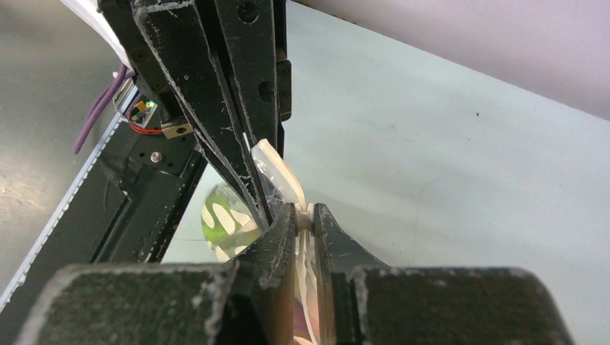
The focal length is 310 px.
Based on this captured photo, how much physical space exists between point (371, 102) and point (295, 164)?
166mm

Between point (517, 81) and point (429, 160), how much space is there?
11.65 inches

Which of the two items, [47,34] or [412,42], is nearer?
[47,34]

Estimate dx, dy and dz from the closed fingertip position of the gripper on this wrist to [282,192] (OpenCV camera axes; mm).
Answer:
(-11, -8, -2)

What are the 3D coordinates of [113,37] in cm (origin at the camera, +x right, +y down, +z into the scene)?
(-19.9, -14.0, 31.4)

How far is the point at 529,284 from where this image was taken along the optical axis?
3.4cm

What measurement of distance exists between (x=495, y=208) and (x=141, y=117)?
53.6 centimetres

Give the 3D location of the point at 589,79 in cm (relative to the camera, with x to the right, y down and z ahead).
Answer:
(50.4, -16.9, 54.8)

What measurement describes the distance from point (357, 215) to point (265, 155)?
1.025 feet

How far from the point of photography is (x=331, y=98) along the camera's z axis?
0.490m

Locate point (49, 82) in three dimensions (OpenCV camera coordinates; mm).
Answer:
(-362, -129, 430)

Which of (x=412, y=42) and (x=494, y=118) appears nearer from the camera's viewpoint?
(x=494, y=118)

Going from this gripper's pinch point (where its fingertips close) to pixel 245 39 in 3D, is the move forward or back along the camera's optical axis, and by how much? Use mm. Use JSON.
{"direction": "back", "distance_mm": 29}

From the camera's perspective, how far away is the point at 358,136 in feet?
1.558

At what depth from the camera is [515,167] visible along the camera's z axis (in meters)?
0.499

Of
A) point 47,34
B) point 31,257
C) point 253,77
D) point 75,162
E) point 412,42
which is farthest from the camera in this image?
point 412,42

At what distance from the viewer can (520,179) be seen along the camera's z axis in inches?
19.40

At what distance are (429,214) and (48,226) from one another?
498mm

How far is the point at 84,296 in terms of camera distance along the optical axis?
0.033 m

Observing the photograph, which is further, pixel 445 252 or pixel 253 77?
pixel 445 252

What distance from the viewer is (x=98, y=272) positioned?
3.5 cm

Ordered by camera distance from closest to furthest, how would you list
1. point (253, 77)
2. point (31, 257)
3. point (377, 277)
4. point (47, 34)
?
point (377, 277), point (253, 77), point (31, 257), point (47, 34)

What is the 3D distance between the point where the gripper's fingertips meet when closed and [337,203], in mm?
291

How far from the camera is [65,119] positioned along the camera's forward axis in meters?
0.417

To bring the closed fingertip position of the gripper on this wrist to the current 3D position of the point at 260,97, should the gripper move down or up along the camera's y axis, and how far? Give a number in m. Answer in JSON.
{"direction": "up", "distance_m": 0.051}

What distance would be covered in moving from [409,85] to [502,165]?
7.82 inches

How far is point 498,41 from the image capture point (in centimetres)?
53.7
